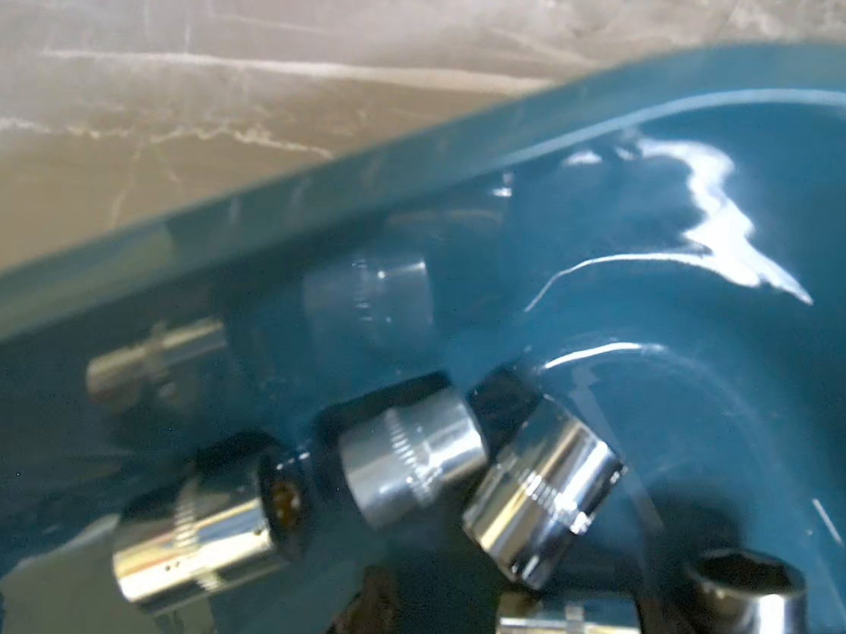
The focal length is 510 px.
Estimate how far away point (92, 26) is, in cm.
11.0
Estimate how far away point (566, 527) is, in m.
0.086
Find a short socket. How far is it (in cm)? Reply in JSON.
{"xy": [409, 454], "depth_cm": 8.5}
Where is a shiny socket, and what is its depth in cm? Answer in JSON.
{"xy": [555, 470], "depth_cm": 8.6}
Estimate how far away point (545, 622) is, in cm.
8.4
